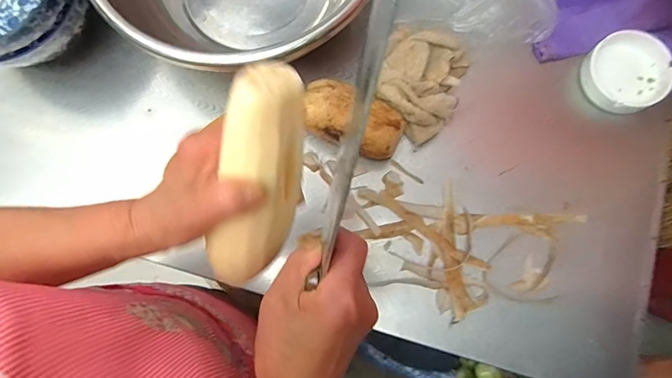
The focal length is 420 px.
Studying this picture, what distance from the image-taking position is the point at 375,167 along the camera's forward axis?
556 millimetres

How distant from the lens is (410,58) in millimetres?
531

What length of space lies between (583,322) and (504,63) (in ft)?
1.150

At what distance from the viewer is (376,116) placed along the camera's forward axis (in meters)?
0.499

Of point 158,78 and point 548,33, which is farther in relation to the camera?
point 158,78

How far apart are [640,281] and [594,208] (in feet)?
0.333

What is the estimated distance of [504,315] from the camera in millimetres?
517

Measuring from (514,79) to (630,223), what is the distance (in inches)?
9.35

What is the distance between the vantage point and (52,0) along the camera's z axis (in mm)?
490

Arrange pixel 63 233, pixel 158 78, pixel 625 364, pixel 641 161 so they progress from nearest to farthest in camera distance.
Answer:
pixel 63 233 < pixel 625 364 < pixel 641 161 < pixel 158 78

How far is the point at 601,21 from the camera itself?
0.551 metres

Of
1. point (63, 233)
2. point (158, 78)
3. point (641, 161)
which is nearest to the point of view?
point (63, 233)

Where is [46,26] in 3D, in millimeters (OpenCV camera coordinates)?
(-345, -194, 503)

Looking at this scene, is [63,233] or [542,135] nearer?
[63,233]

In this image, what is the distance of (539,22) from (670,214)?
1.344 ft

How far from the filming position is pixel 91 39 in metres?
0.626

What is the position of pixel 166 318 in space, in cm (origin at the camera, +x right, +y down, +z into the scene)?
(-13.2, 10.1, 32.9)

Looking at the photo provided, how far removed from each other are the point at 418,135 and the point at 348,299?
1.074 feet

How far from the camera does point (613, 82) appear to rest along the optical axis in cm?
54.2

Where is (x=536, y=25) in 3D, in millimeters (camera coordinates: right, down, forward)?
(258, -210, 534)

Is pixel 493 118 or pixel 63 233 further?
pixel 493 118

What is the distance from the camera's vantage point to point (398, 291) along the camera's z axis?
0.524m

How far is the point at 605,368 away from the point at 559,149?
0.271 meters
